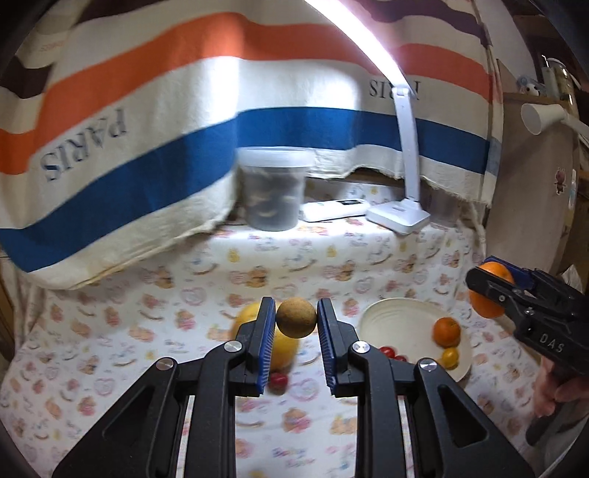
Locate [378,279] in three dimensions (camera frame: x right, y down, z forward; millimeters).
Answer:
(144, 57, 360)

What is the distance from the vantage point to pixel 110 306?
0.850 ft

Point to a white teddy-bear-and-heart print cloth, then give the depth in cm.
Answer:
(110, 324), 25.9 cm

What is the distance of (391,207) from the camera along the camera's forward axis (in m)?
0.369

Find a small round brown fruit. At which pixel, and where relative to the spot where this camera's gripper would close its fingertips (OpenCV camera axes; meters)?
[296,318], offset (0.002, 0.002, -0.020)

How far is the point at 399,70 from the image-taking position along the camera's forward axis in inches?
7.63

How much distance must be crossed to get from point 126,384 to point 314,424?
0.778ft

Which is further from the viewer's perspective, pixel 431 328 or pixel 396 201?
pixel 396 201

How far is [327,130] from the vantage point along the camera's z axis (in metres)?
0.297

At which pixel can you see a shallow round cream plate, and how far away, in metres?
(390, 313), 0.351 metres

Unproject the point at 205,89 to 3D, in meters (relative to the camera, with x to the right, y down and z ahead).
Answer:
(-0.088, -0.157, 0.176)

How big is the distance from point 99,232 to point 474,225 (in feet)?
2.170

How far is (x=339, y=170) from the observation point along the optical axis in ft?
1.083

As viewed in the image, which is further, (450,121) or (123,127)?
(450,121)

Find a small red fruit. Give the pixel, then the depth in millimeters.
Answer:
(278, 381), 223 millimeters

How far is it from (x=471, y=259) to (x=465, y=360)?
288mm

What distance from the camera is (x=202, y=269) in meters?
0.279

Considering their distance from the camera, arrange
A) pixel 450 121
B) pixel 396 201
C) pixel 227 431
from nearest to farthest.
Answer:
pixel 227 431, pixel 450 121, pixel 396 201

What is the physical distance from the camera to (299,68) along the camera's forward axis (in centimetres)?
25.1

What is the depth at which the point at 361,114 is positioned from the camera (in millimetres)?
321

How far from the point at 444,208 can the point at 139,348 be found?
59.0 centimetres
